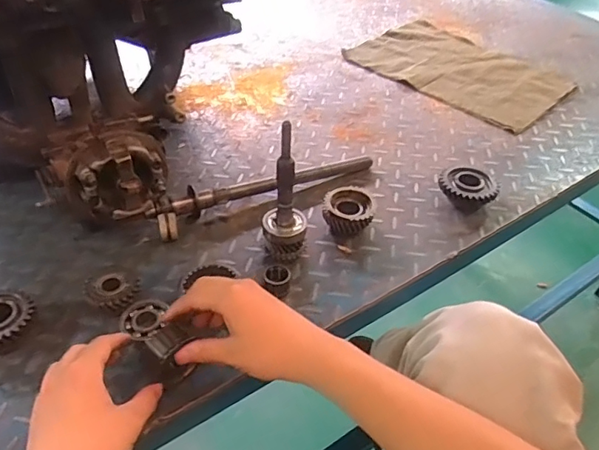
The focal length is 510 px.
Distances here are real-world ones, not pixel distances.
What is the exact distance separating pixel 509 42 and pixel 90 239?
3.216 feet

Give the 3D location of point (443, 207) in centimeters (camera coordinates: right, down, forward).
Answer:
(19.6, -2.4, 69.4)

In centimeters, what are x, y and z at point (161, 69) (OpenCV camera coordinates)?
(-18.2, -20.4, 67.0)

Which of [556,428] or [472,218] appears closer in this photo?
[556,428]

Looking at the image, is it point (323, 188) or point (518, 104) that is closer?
point (323, 188)

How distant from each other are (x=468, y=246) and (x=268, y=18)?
769mm

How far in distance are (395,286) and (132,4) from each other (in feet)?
1.360

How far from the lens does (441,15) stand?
120.3cm

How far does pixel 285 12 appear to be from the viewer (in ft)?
3.908

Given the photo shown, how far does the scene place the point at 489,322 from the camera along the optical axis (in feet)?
1.447

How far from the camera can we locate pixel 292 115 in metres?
0.873

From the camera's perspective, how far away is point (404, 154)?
792 mm

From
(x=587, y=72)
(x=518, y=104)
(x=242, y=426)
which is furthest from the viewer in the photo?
(x=242, y=426)

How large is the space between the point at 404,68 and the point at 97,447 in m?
0.858

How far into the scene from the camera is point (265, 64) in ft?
3.255

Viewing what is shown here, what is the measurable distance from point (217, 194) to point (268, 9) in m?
0.718

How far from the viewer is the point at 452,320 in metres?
0.452

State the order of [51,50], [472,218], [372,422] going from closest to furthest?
[372,422] < [51,50] < [472,218]

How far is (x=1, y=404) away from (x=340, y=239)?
397 mm

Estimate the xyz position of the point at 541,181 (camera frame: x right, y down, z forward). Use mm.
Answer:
(355, -63, 745)

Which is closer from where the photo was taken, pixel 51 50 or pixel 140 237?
pixel 51 50

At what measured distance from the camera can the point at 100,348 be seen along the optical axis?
40.5cm

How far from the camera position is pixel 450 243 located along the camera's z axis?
25.17 inches
